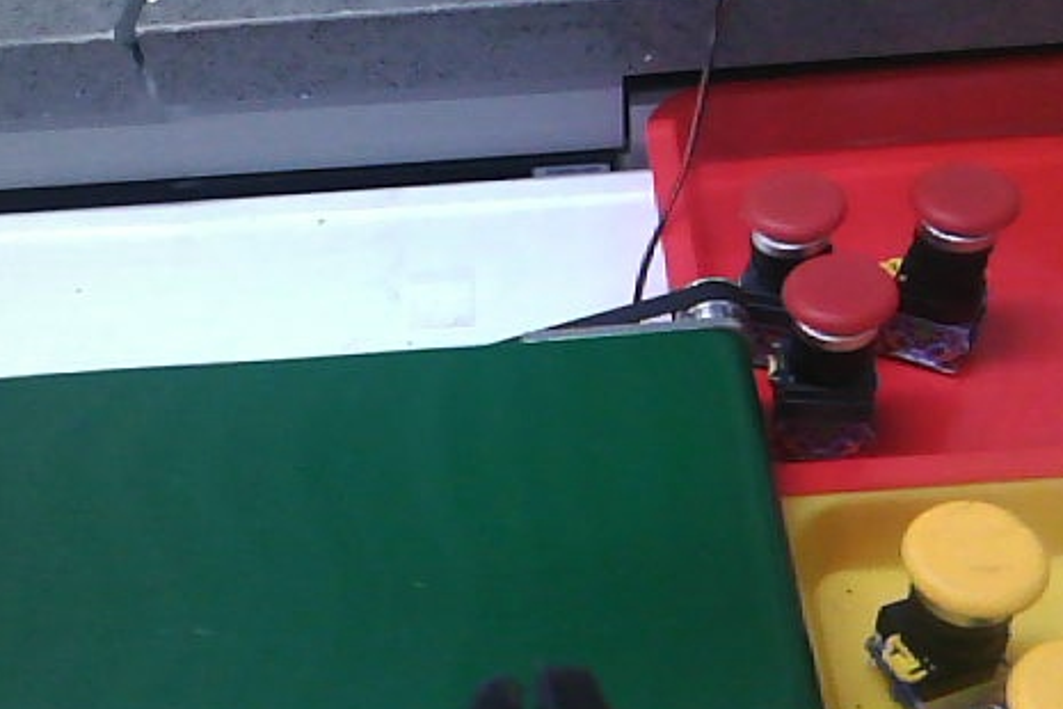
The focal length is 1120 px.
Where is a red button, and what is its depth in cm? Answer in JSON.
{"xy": [837, 293], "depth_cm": 37.8}
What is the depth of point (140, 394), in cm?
38.6
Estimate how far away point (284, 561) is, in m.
0.34
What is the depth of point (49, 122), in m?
0.54
